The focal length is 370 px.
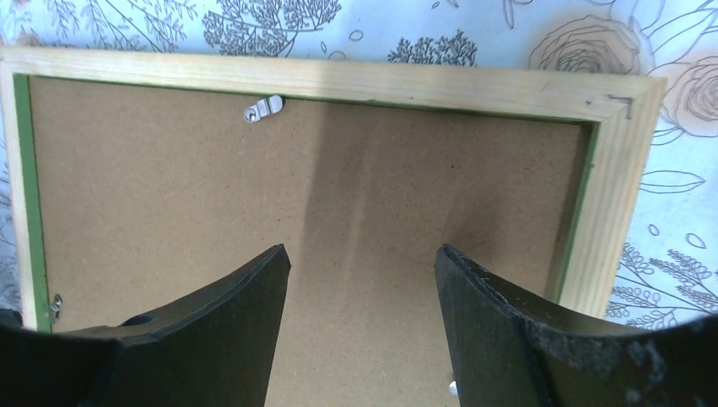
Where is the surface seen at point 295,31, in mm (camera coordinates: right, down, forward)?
(-31, -82, 170)

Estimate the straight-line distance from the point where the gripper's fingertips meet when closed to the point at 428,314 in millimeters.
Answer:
42

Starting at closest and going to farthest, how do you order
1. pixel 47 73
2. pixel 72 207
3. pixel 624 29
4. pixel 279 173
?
pixel 624 29
pixel 279 173
pixel 47 73
pixel 72 207

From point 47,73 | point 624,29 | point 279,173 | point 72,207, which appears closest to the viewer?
point 624,29

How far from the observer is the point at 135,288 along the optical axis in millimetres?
220

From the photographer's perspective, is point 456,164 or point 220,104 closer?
point 456,164

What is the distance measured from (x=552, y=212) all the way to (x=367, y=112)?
0.082 meters

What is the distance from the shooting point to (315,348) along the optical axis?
18.2 cm

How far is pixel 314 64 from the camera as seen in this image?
15.4 centimetres

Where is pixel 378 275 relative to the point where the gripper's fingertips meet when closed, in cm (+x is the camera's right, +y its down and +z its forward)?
(0.8, 1.2, 1.5)

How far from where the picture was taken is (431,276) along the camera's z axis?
0.156m

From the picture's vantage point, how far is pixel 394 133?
15.1cm

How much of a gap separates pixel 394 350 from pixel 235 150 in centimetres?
12.1

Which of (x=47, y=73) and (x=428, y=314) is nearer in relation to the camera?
(x=428, y=314)

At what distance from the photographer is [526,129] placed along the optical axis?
0.136 metres

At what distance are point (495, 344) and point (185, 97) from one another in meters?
0.180

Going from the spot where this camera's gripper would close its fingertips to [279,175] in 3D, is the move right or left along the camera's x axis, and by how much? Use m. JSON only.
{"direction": "left", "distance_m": 0.038}

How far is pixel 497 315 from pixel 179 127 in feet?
0.585

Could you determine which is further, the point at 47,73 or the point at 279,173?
the point at 47,73

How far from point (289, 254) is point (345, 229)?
3.3 cm

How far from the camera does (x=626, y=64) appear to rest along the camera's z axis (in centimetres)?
12.9

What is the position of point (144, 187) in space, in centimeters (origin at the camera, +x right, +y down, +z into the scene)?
(-12.3, -1.1, 20.5)

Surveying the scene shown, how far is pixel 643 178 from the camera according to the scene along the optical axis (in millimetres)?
133

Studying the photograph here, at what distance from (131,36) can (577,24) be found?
0.731 ft

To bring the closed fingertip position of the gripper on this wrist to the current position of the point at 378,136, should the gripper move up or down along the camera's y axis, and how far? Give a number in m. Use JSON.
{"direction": "up", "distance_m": 0.048}

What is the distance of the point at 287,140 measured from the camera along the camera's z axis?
0.168 m

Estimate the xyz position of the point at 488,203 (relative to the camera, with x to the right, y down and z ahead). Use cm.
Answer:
(5.0, -0.2, 14.4)
